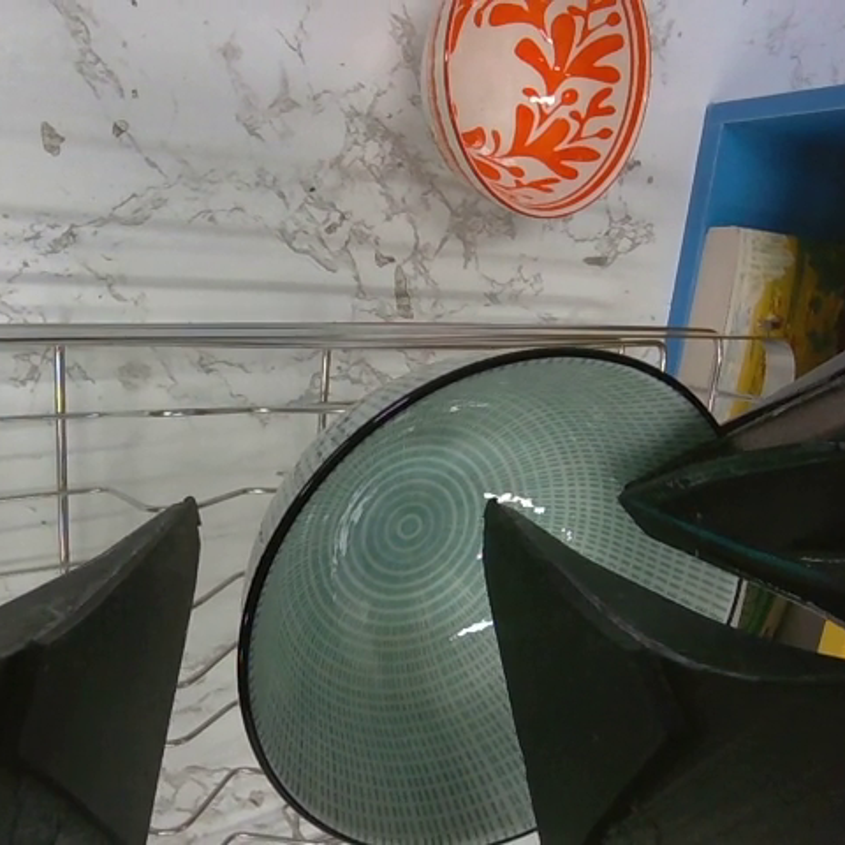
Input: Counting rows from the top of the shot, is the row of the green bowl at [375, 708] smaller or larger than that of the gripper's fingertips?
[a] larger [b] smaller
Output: a
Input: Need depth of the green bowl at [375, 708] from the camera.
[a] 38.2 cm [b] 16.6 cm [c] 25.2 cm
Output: b
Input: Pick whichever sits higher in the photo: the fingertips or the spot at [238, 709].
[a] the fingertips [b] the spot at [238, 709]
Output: a
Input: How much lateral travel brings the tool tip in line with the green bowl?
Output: right: 0.9 cm
